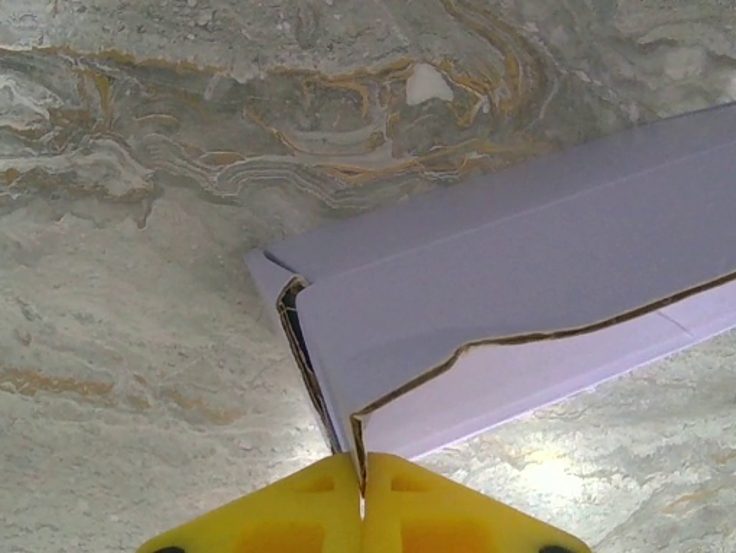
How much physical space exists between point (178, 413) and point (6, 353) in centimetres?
7.1

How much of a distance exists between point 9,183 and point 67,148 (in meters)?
0.025

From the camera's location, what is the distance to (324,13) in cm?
23.6

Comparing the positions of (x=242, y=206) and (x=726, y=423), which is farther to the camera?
(x=726, y=423)

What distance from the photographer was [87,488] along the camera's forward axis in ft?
0.751

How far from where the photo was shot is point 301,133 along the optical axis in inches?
9.37

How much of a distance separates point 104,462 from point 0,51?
166 mm

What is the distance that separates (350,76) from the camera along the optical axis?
0.790 feet

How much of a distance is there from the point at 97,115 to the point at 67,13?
39 millimetres

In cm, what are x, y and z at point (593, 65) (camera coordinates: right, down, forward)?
(10.6, -9.9, 26.7)

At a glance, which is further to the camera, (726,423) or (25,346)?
(726,423)

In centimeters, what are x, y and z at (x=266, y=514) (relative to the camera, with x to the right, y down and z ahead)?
(-1.3, 3.0, 7.1)

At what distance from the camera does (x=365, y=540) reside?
0.212 feet

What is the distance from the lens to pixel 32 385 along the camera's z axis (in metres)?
0.221

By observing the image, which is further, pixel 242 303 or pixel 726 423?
pixel 726 423

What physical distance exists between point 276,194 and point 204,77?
5.5cm

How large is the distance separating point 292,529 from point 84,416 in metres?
0.190

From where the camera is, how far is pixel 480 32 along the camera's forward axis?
253 millimetres

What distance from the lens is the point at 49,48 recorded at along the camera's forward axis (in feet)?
0.697

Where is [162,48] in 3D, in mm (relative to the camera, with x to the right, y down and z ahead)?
(-82, -91, 222)

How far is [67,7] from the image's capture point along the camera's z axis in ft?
0.698
